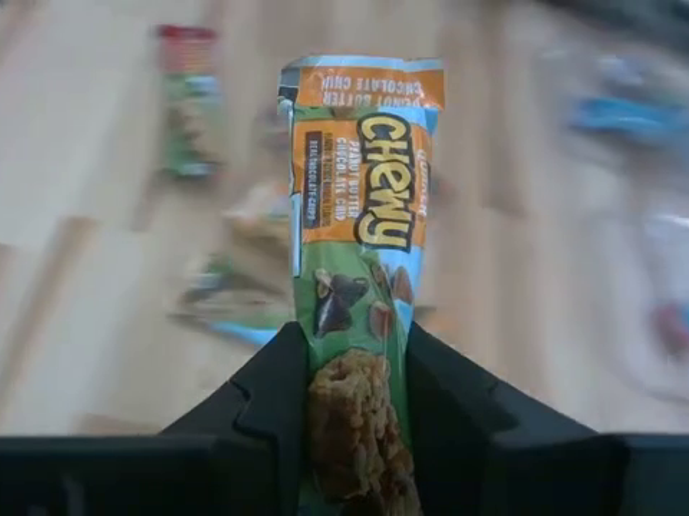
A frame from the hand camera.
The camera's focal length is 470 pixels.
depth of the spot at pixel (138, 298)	24.2 cm
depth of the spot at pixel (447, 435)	7.2 cm
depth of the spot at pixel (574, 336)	32.8 cm
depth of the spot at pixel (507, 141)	39.4 cm
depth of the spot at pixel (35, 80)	27.8 cm
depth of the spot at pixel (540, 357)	31.1 cm
